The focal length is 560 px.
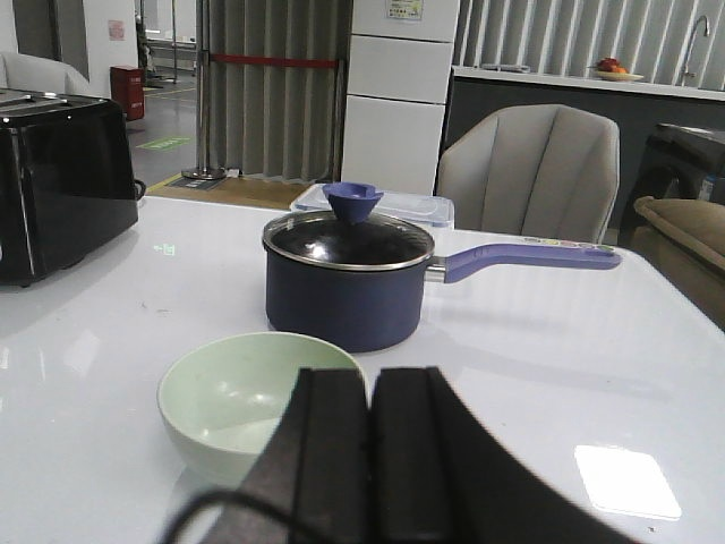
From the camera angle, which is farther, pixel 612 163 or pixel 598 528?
pixel 612 163

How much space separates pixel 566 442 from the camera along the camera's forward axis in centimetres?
43.2

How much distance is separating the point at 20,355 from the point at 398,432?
48.4cm

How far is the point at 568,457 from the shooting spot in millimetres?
416

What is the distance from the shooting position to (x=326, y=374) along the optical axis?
0.359 ft

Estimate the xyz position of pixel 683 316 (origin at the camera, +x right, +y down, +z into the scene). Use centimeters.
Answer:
(38.5, 6.9, 66.7)

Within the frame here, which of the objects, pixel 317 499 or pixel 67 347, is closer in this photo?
pixel 317 499

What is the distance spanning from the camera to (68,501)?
13.36 inches

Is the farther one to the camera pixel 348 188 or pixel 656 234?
pixel 656 234

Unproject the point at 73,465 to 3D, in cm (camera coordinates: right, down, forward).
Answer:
(-18.7, 13.5, 36.7)

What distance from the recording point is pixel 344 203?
525 mm

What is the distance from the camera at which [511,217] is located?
1.651 meters

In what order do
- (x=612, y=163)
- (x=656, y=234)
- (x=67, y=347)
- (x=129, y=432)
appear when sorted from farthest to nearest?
(x=656, y=234) → (x=612, y=163) → (x=67, y=347) → (x=129, y=432)

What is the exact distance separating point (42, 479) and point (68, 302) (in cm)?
25.3

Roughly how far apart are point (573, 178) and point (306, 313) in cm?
119.2

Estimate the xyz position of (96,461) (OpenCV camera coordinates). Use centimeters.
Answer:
(-17.3, 13.4, 37.1)

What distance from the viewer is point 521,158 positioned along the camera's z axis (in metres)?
1.615

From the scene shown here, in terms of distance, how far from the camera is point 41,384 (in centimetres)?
44.2

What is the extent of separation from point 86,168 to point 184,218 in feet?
0.680

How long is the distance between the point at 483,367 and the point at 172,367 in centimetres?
28.3

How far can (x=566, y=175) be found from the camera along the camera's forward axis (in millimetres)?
1516

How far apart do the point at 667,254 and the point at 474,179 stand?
56.0 cm

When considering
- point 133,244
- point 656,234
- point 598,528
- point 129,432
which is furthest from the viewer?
point 656,234
